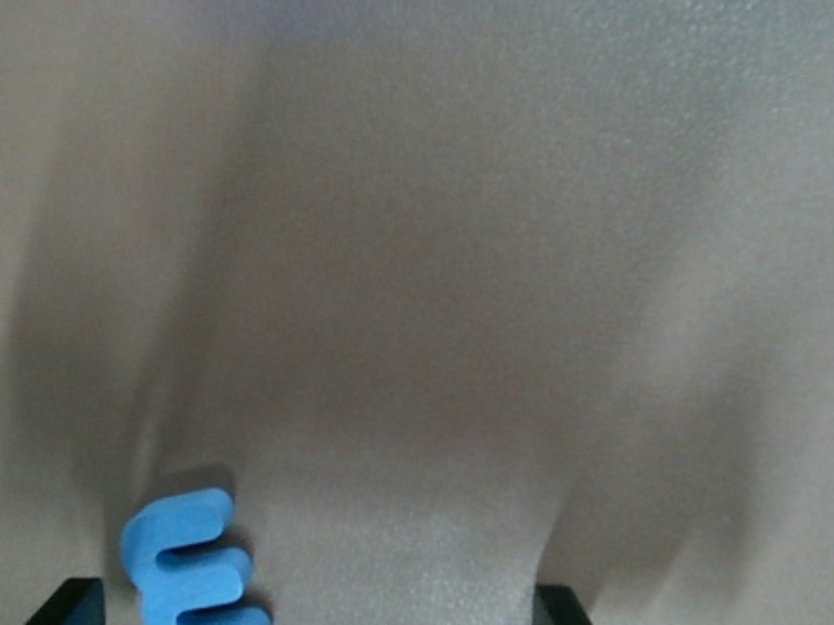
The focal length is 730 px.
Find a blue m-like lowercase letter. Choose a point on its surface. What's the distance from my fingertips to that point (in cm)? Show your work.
Where the fingertips would meet: at (320, 621), depth ≈ 16.4 cm
Blue m-like lowercase letter: at (190, 580), depth ≈ 14.7 cm
Ahead = object depth - fingertip depth = 14.7 - 16.4 = -1.7 cm
Right of the fingertips ≈ -2.5 cm
Down from the fingertips ≈ -1.5 cm
Straight-line distance = √(ahead² + right² + down²) = √((-1.7)² + (-2.5)² + (-1.5)²) = 3.4 cm
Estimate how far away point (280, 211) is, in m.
0.138
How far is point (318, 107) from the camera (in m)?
0.134
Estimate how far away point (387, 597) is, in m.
0.149
